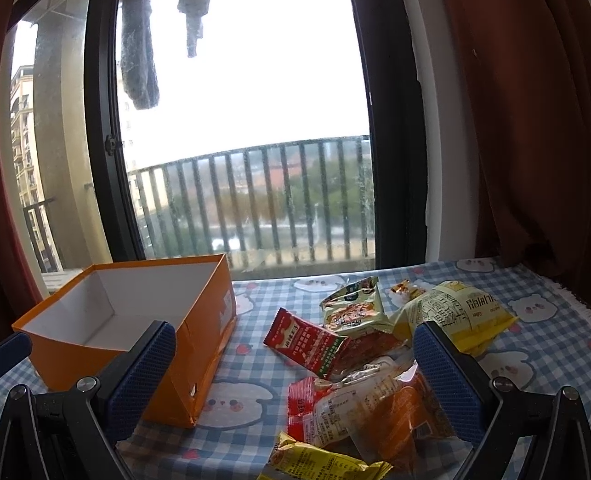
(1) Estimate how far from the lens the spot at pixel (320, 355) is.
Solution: 12.3 inches
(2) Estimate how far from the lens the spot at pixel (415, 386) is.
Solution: 8.5 inches
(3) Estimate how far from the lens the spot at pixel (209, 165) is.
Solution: 28.3 inches
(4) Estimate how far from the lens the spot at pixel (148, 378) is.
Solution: 3.1 inches
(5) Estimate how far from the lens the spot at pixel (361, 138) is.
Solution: 26.5 inches
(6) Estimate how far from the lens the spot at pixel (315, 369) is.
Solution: 12.0 inches
